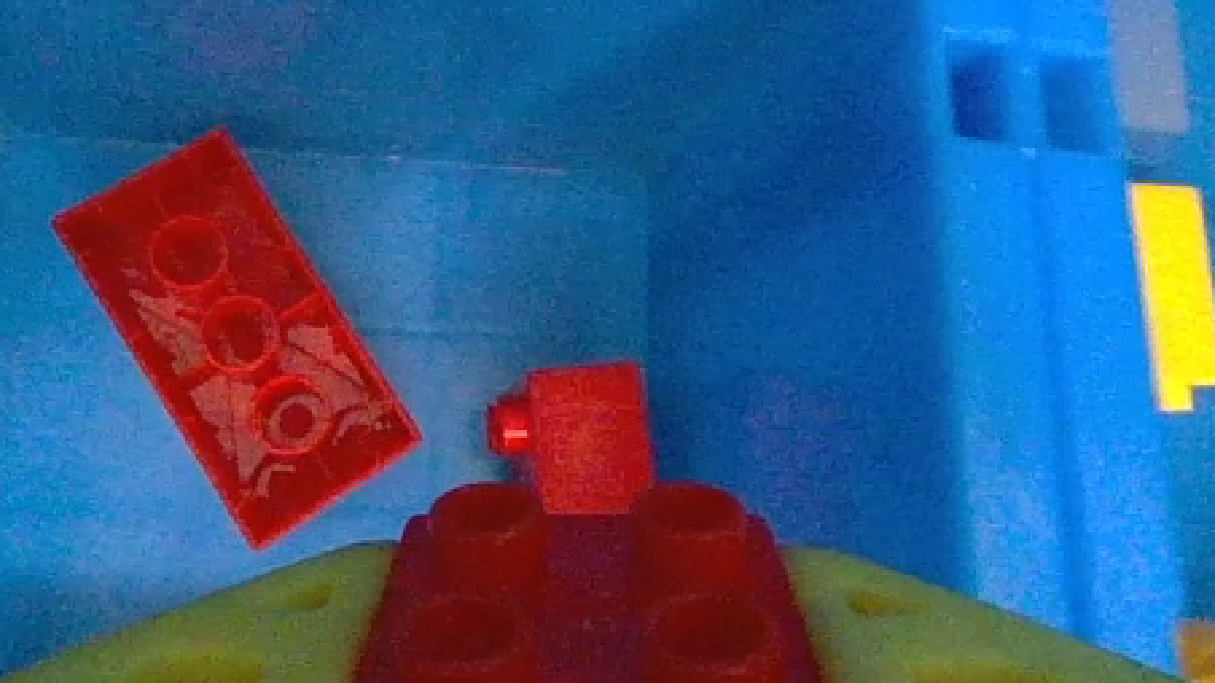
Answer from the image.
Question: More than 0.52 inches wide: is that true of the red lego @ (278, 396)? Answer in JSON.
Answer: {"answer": true}

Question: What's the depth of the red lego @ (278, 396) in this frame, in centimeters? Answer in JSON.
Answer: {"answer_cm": 17.3}

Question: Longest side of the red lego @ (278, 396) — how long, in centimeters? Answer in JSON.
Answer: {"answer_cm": 6.4}

